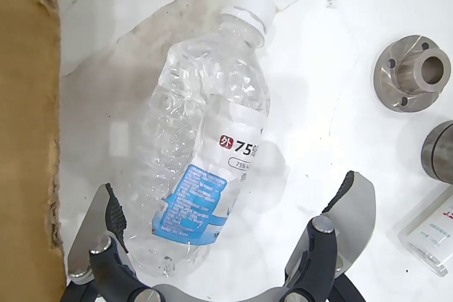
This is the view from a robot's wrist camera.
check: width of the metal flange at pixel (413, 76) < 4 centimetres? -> No
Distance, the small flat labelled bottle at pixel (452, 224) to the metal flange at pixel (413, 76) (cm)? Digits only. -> 12.3
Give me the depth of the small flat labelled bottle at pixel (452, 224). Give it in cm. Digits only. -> 15.2
